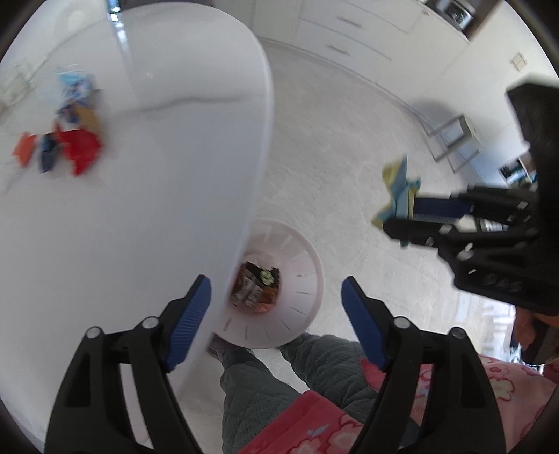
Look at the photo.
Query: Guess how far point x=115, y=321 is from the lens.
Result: 5.5 inches
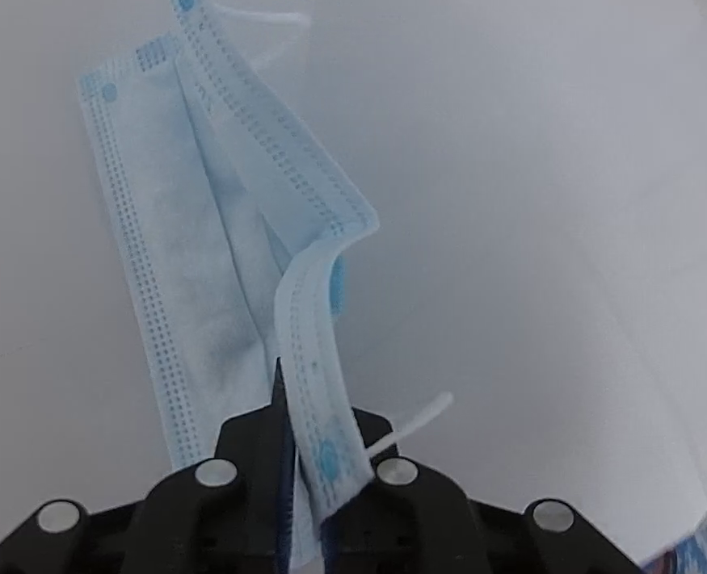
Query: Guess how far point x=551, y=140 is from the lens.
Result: 7.7 inches
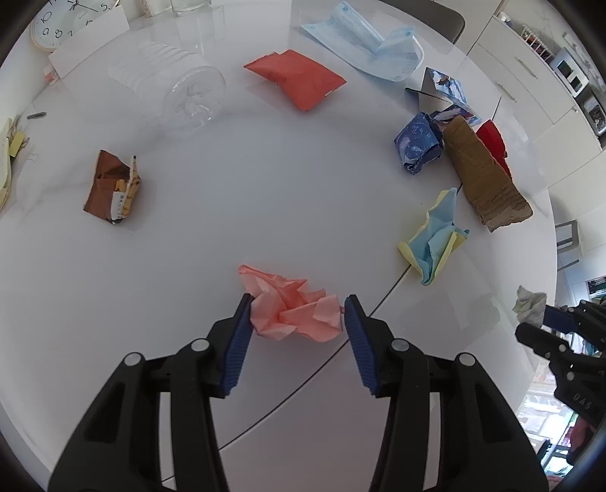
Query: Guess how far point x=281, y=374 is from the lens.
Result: 4.8 inches
